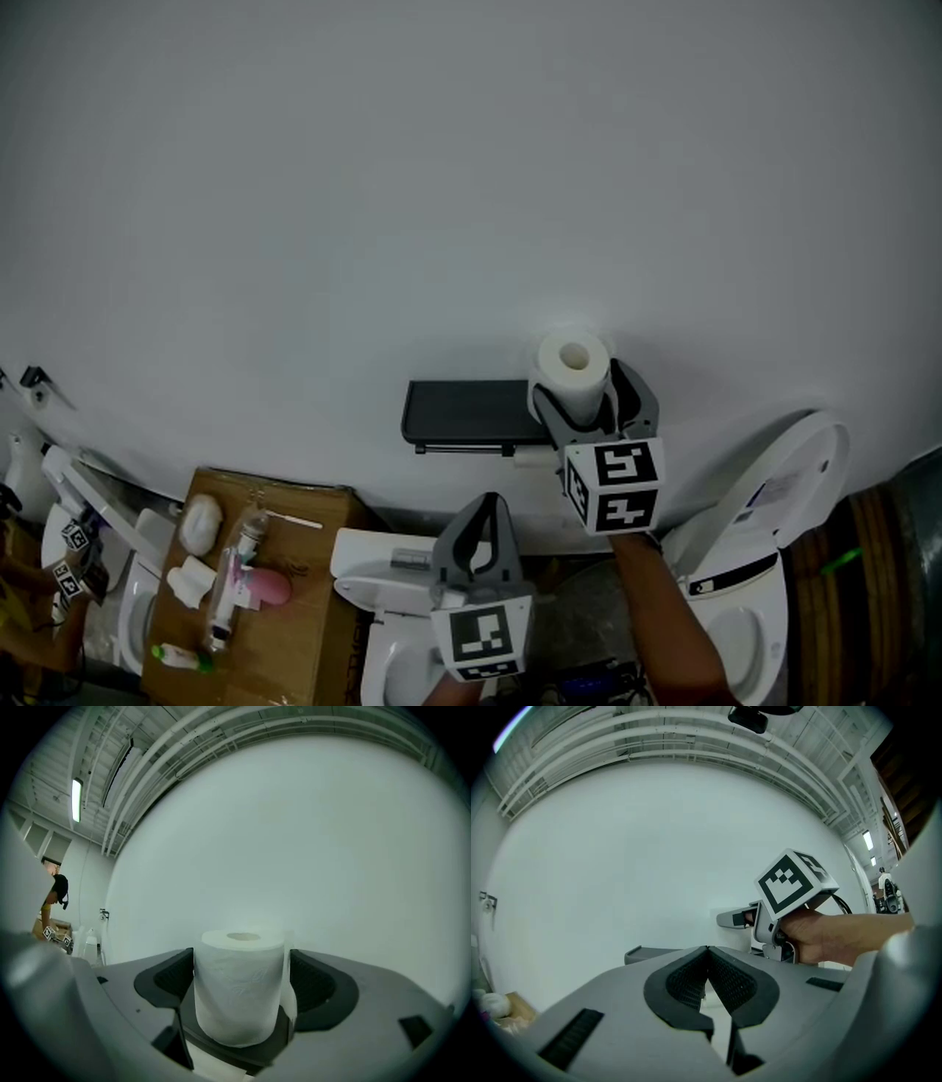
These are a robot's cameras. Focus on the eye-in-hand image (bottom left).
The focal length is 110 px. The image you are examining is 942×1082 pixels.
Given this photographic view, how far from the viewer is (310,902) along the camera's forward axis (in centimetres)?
12.3

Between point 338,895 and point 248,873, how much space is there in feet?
0.418

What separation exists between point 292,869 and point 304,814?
0.366 feet

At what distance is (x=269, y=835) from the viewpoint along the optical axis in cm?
16.8

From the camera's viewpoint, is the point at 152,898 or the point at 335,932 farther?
the point at 152,898

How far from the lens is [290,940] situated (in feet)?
0.403

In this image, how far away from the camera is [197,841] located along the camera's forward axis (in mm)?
250

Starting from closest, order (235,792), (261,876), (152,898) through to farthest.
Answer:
(261,876)
(235,792)
(152,898)

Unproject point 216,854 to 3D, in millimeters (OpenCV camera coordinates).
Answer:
(-41, -80, 210)

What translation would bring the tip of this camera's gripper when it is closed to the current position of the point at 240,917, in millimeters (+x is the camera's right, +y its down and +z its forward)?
(12, -19, 53)

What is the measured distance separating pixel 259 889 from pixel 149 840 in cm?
66.8

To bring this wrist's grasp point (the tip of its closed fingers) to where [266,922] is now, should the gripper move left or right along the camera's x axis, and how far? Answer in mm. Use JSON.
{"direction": "right", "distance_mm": 47}

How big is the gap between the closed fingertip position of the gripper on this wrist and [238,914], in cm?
6.1

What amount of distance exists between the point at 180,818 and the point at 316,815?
457 mm

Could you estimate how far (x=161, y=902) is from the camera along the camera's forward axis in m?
0.269

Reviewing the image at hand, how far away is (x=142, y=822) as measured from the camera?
1.045m

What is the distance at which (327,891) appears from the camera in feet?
0.381

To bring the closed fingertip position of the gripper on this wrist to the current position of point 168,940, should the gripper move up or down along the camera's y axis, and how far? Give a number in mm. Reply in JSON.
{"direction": "down", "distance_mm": 54}

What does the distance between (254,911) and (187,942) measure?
0.145 meters

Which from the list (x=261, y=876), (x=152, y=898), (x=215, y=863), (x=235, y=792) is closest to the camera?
(x=261, y=876)

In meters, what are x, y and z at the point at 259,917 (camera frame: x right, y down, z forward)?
(0.032, 0.032, 0.147)

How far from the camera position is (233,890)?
0.175m

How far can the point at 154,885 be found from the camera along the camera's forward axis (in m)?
0.311

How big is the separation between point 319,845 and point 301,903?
0.091 m

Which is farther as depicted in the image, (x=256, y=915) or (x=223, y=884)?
(x=223, y=884)

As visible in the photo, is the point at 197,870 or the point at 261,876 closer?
the point at 261,876

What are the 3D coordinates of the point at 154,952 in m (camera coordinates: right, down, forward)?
(-0.223, 0.160, 0.241)
